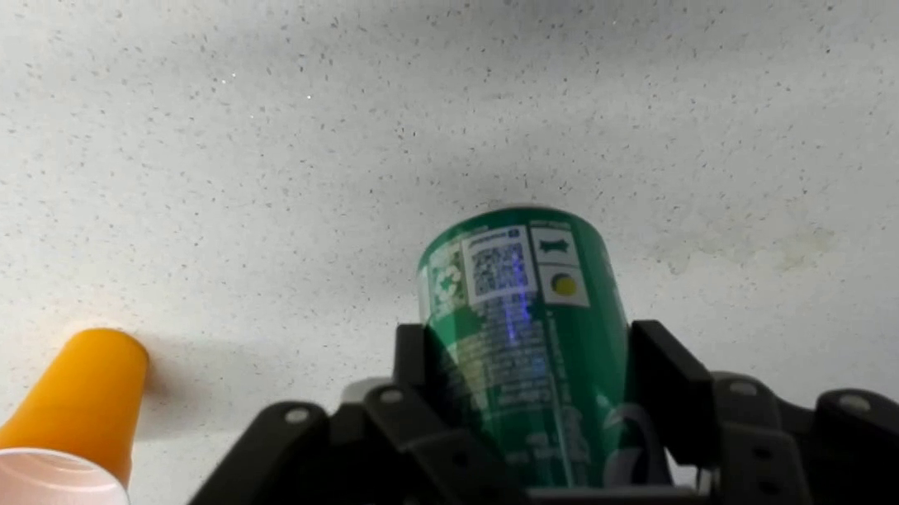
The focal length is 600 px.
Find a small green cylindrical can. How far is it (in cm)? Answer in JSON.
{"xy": [520, 271], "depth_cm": 15.1}
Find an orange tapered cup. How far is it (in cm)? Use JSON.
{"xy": [78, 396], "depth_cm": 37.0}
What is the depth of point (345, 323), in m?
0.445
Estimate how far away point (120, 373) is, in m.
0.406
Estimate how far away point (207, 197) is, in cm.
37.4
